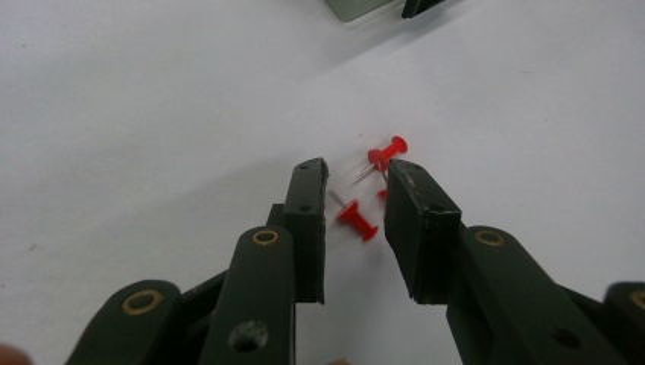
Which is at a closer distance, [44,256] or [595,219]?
[44,256]

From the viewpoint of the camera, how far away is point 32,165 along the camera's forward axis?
0.102 m

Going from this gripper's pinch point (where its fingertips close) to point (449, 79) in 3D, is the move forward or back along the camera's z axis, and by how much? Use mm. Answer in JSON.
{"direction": "forward", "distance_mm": 26}

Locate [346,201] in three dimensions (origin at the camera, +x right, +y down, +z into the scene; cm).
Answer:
(0.8, 0.7, 11.8)

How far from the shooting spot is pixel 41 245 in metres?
0.098

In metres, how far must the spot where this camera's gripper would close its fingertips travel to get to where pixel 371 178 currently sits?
0.013

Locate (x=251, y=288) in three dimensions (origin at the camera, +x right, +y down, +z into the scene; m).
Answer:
(-0.012, 0.018, 0.055)

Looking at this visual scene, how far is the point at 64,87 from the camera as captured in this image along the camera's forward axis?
0.358ft

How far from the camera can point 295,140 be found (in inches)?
4.70

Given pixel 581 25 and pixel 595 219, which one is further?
pixel 581 25

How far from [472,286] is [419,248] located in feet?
0.045

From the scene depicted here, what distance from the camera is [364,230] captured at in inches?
4.53

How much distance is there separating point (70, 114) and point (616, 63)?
232 millimetres

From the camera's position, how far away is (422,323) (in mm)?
113

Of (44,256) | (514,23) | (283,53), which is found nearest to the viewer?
(44,256)

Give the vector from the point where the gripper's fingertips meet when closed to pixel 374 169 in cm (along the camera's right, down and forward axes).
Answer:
(1.0, -0.7, 1.1)

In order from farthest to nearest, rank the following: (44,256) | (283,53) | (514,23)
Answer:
(514,23), (283,53), (44,256)

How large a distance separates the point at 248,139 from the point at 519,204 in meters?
0.108

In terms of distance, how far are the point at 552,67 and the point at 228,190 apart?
0.153 meters

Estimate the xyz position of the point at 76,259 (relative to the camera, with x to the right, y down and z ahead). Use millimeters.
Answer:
(-74, 23, 99)

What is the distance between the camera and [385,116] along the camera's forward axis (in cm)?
12.8

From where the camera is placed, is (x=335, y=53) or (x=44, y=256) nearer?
(x=44, y=256)

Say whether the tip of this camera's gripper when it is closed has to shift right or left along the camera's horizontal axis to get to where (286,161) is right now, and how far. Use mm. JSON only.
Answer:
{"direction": "left", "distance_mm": 23}

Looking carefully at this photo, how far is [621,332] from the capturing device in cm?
5.3

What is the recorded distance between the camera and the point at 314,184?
8.5 centimetres

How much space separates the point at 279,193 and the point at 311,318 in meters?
0.042

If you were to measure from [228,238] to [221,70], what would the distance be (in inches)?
2.39
